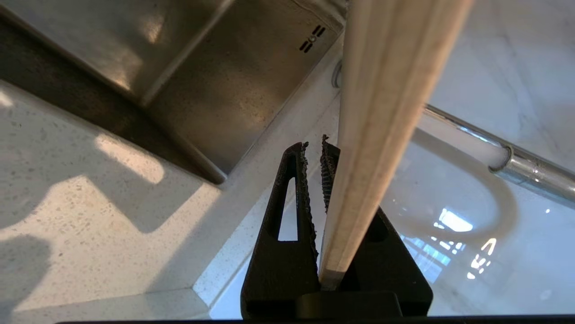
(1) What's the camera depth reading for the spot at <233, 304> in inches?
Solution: 17.0
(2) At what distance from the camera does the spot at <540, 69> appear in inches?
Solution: 15.9
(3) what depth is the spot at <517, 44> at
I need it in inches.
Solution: 16.6
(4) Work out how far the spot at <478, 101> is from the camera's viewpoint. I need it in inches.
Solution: 16.3
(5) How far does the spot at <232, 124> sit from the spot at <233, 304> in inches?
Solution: 10.6
